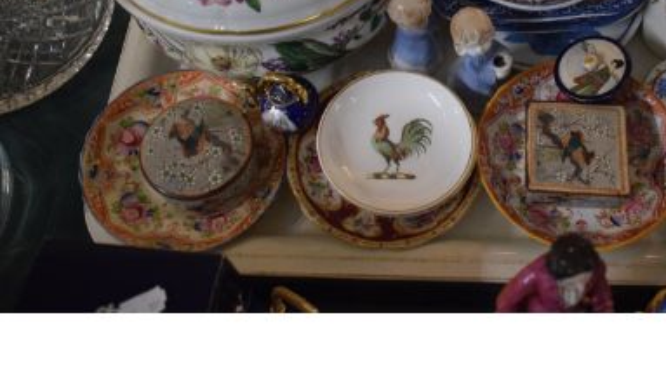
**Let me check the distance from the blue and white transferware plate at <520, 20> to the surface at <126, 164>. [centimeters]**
33 centimeters

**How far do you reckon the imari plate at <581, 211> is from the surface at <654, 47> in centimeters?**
16 centimeters

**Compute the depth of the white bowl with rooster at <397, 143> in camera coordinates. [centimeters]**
91 centimeters

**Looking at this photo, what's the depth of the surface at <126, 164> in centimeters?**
92 centimeters

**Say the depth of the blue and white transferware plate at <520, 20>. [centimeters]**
92 centimeters

